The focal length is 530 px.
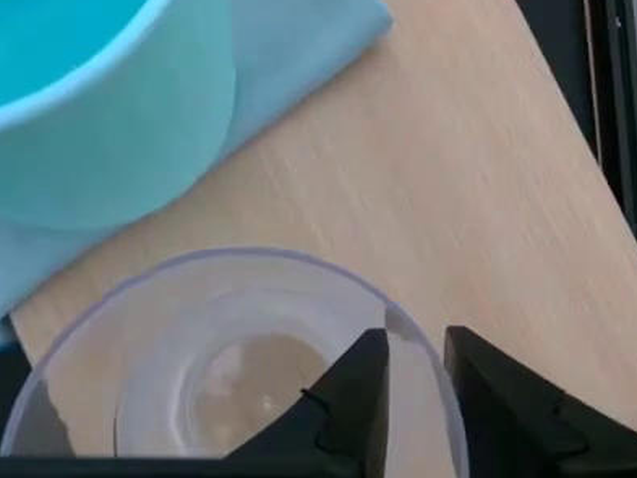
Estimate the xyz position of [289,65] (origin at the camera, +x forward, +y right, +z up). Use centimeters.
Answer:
(16.4, -0.9, 5.3)

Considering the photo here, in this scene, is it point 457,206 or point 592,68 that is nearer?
point 457,206

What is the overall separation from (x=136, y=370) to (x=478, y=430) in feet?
0.35

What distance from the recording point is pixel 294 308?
0.16m

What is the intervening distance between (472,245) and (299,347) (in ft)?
0.21

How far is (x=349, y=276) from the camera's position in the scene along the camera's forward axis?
0.535 ft

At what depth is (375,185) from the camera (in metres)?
0.17

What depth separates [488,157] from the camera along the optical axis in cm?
17.4

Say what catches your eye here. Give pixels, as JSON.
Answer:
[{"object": "glass mug", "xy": [224, 368]}]

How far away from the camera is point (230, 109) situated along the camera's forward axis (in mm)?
152

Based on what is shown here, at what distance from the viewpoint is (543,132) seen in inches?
6.99

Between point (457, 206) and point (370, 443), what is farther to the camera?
point (457, 206)

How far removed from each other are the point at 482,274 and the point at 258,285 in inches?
2.85

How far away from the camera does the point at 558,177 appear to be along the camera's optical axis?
17.6 cm

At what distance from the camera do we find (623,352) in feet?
0.55

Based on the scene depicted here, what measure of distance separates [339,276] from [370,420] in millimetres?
97

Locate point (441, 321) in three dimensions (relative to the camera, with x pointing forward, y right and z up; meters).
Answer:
(0.165, 0.040, -0.027)
